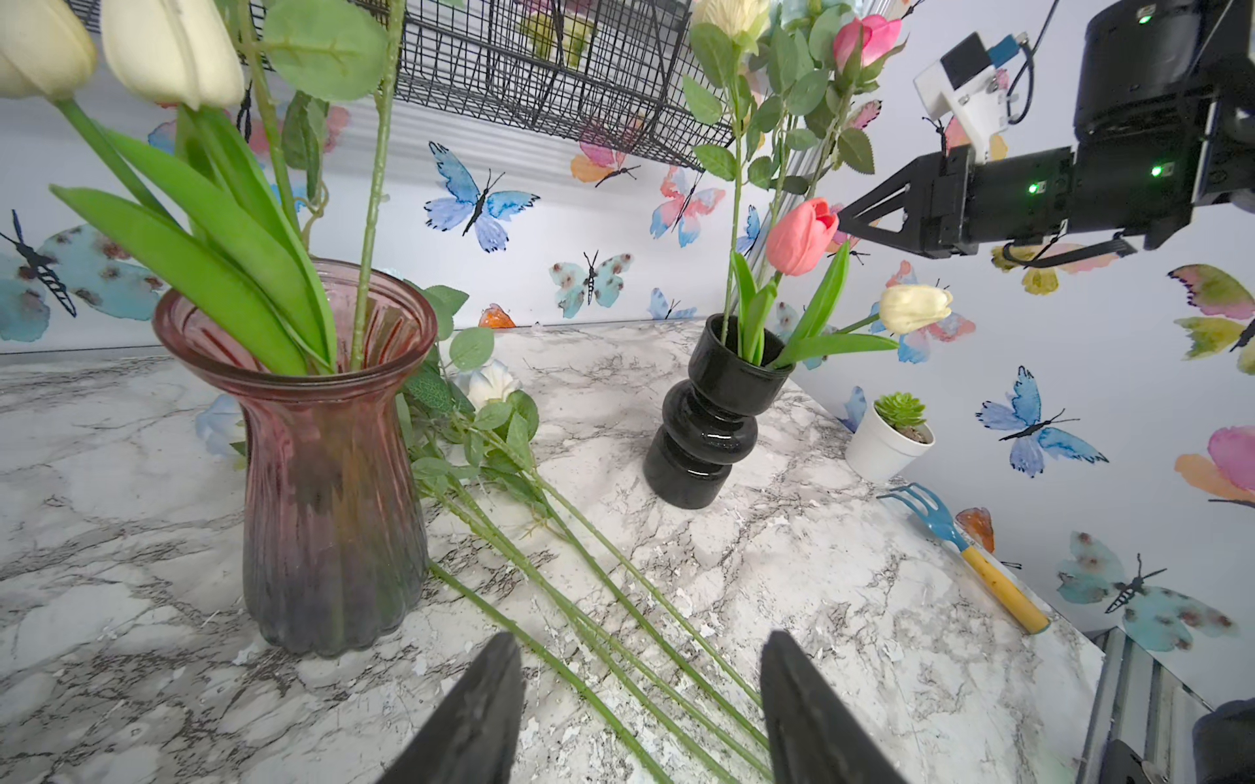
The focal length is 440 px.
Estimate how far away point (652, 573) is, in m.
0.41
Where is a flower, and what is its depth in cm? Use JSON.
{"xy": [172, 55], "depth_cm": 13.3}
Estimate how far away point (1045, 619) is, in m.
0.51
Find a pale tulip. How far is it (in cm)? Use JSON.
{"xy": [912, 306], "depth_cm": 30.6}
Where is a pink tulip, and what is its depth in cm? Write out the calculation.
Position in the image: (799, 238)
Endpoints: (782, 218), (822, 255)
Span in the image = √((822 − 782)² + (255 − 218)²) = 54 px
Actual span ≈ 3.2 cm
Distance from the camera = focal length × actual span / span in the image = 440 × 3.2 / 54 = 26.1 cm
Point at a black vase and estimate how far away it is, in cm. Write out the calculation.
Position in the image: (708, 434)
Endpoints: (668, 391), (755, 439)
Span in the image = √((755 − 668)² + (439 − 391)²) = 99 px
Actual span ≈ 9.9 cm
Distance from the camera = focal length × actual span / span in the image = 440 × 9.9 / 99 = 44.0 cm
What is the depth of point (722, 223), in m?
0.80
